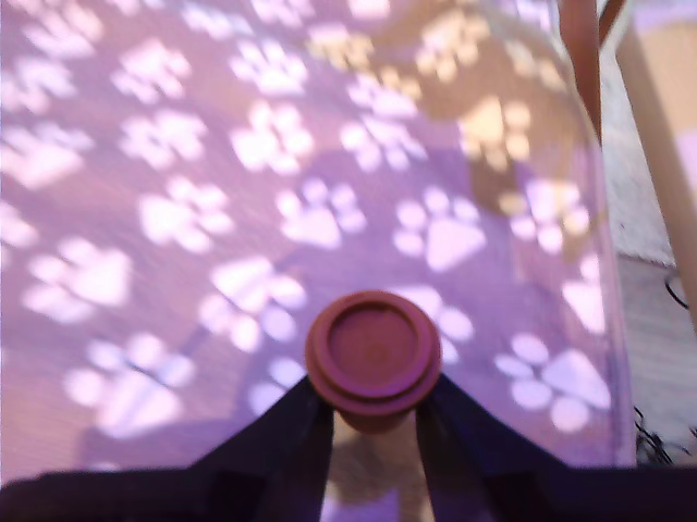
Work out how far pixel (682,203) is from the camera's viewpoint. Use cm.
23 cm
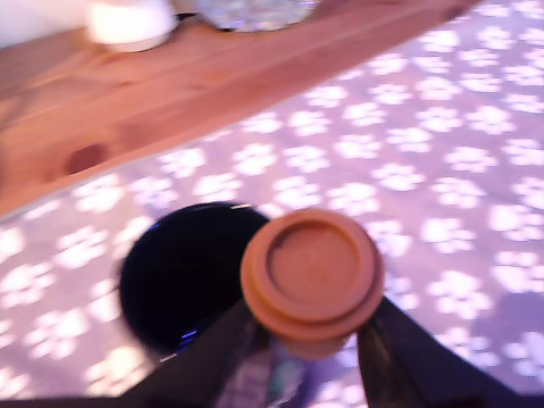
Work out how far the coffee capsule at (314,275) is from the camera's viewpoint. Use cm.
10 cm
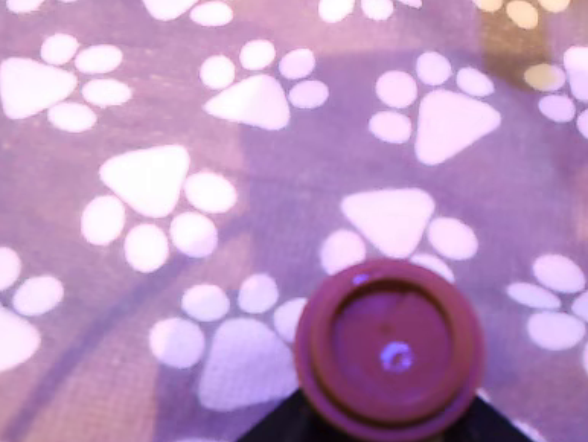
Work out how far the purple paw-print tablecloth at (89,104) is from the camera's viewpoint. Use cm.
17 cm
